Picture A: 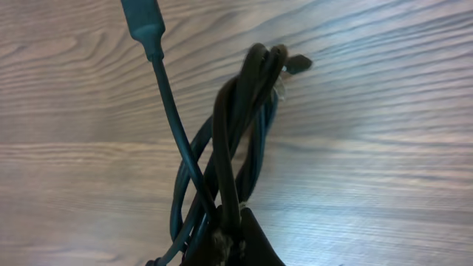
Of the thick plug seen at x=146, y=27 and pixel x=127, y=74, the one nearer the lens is the thick plug seen at x=146, y=27.
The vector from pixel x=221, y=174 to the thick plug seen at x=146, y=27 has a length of 6 centimeters.
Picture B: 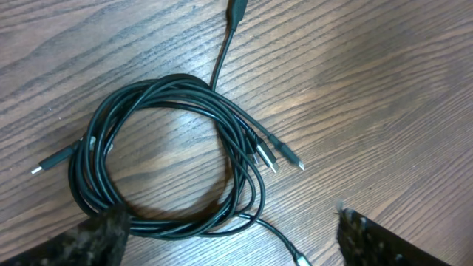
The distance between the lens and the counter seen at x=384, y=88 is 27 centimeters.
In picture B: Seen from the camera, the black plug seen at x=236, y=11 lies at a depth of 20 centimeters.
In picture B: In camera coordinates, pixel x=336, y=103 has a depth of 25 centimeters.
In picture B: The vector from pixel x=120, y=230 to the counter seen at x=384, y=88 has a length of 29 centimeters.
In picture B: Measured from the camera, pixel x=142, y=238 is 20 centimeters away.
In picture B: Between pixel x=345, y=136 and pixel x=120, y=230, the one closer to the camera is pixel x=120, y=230.
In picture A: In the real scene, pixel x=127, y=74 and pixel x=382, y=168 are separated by 28 centimeters, point to point.
